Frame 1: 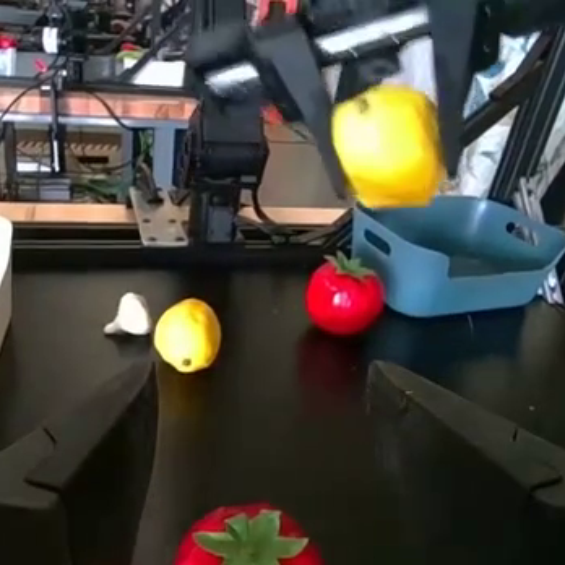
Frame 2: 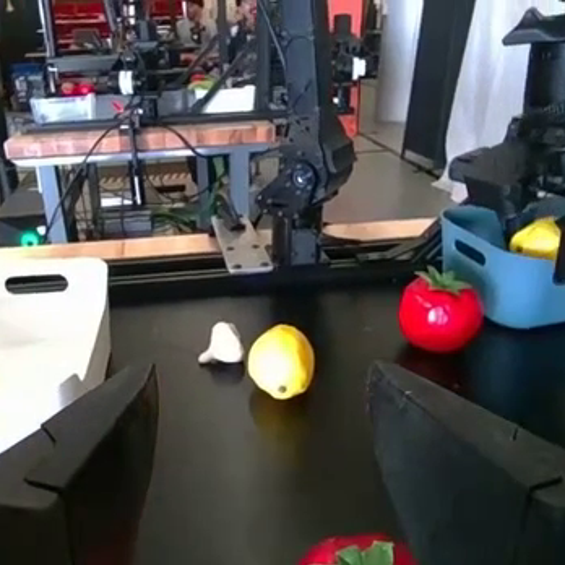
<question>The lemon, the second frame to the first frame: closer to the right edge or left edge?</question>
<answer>Left edge.</answer>
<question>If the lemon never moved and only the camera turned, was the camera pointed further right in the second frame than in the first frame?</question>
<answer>No.</answer>
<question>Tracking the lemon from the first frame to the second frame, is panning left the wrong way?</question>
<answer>Yes.</answer>
